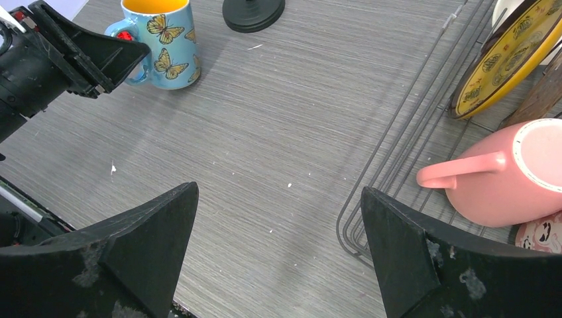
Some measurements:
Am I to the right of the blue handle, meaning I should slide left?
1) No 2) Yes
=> 2
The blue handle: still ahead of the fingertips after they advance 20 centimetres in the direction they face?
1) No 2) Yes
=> 2
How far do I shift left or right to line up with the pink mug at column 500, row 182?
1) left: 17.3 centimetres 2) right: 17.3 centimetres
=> 2
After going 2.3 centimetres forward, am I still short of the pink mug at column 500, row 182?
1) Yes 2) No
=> 1
